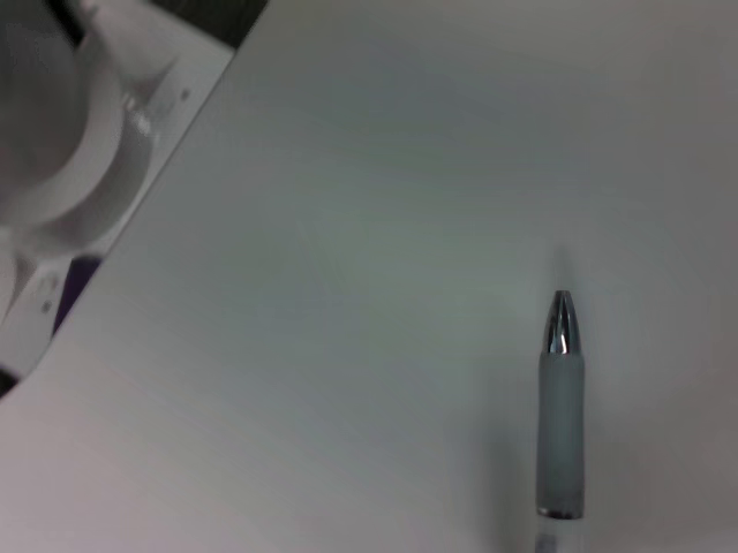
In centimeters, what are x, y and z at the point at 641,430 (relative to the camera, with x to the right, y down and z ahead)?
(7.9, 4.5, 20.9)

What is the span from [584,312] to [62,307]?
1.850ft

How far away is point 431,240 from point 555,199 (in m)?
0.041

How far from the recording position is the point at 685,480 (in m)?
0.207

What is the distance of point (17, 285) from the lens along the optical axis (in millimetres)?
665

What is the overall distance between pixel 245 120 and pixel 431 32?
0.066 metres

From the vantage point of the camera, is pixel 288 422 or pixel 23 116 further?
pixel 23 116

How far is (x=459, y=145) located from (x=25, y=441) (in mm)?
155

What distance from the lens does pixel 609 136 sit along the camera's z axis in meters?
0.224

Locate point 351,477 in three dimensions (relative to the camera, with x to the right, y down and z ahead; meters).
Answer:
(-0.007, 0.057, 0.202)

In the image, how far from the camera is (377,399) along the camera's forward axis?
20.6 cm

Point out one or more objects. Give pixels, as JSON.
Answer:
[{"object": "pen", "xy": [560, 403]}]

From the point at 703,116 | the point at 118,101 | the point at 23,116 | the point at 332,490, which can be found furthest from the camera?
the point at 118,101

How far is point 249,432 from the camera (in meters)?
0.202

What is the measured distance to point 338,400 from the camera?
0.205 metres

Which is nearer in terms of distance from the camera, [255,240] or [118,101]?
[255,240]

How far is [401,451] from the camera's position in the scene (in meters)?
0.204

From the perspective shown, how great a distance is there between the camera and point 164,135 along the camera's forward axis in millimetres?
711
